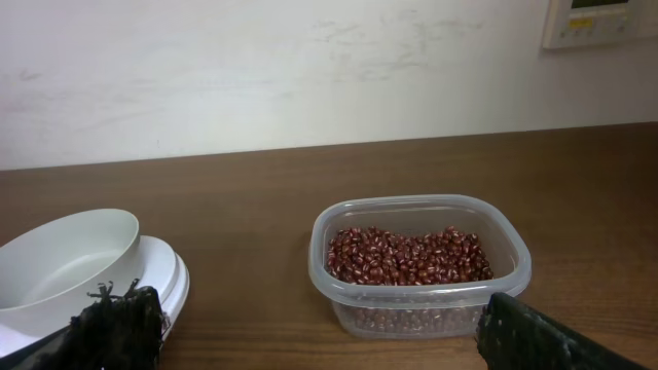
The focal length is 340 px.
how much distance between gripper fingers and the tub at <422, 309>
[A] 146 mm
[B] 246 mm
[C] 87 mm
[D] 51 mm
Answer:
[A]
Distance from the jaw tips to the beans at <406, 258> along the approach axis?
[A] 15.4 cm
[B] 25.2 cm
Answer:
[A]
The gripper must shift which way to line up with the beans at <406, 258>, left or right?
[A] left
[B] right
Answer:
[B]
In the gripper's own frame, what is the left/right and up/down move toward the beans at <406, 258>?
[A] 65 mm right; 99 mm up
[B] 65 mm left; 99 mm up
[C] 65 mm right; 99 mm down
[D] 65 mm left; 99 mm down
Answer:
[C]
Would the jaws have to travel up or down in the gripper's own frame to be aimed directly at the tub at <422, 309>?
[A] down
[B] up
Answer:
[A]
